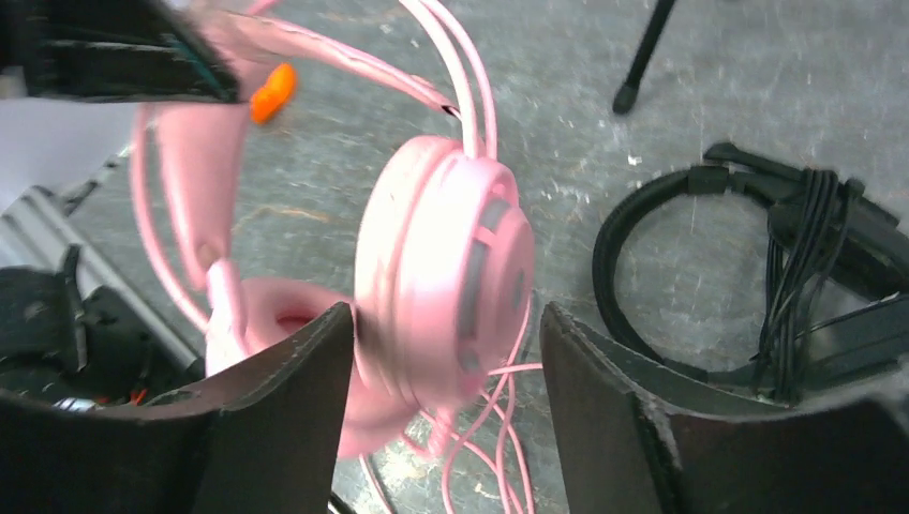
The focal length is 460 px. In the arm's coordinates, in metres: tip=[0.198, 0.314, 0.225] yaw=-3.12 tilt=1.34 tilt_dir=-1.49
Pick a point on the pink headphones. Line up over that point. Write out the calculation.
Pink headphones: pixel (443, 272)
Spot straight below the gripper: (447, 310)
Offset right in the picture: about 0.002 m
Offset up in the picture: about 0.008 m
Picture right, in the arm's axes = (cos(yaw), sin(yaw)) = (cos(-3.12), sin(-3.12)) = (-1.000, -0.022)
Picture up, in the arm's axes = (-sin(yaw), cos(yaw)) = (0.022, -1.000)
Move = offset right * picture right + offset up * picture up = 0.002 * (-1.000, -0.022) + 0.008 * (0.022, -1.000) = (-0.002, -0.008) m
Goal = tip + move = (0.198, 0.314) + (-0.002, -0.008) = (0.196, 0.306) m
Length of the move = sqrt((-0.002)^2 + (-0.008)^2) = 0.008 m
Lined up already (within 0.02 m)? 0.008 < 0.02, so yes
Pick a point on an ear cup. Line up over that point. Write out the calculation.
Ear cup: pixel (415, 161)
Spot straight below the gripper: (447, 310)
Offset right in the picture: about -0.007 m
Offset up in the picture: about 0.049 m
Picture right, in the arm's axes = (cos(yaw), sin(yaw)) = (cos(-3.12), sin(-3.12)) = (-1.000, -0.022)
Picture up, in the arm's axes = (-sin(yaw), cos(yaw)) = (0.022, -1.000)
Move = offset right * picture right + offset up * picture up = -0.007 * (-1.000, -0.022) + 0.049 * (0.022, -1.000) = (0.008, -0.049) m
Goal = tip + move = (0.198, 0.314) + (0.008, -0.049) = (0.206, 0.265) m
Length of the move = sqrt(0.008^2 + (-0.049)^2) = 0.050 m
Lined up already (within 0.02 m)? 0.050 >= 0.02, so no
